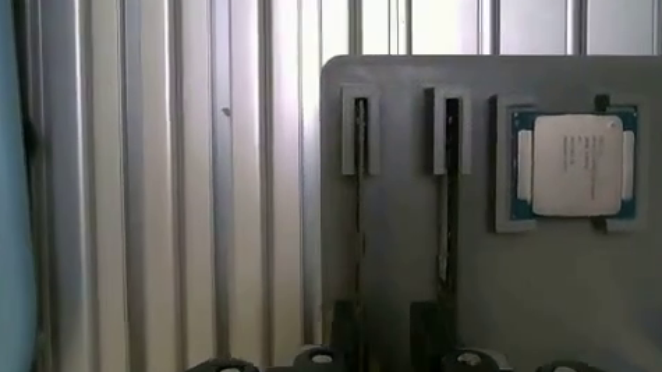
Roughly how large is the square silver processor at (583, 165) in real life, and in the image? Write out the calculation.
True size ≈ 4.8 cm
Edges: (517, 165), (632, 165)
Apparent size = 632 − 517 = 115 px
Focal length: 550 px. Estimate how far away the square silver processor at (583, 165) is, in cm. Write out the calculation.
Depth = focal length × true size ÷ apparent size = 550 × 4.8 ÷ 115 = 23.0 cm
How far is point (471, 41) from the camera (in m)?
0.245
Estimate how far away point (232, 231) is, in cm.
25.1
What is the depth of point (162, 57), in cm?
24.5
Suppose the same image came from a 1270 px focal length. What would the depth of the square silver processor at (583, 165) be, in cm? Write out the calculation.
Depth = focal length × true size ÷ apparent size = 1270 × 4.8 ÷ 115 = 53.0 cm
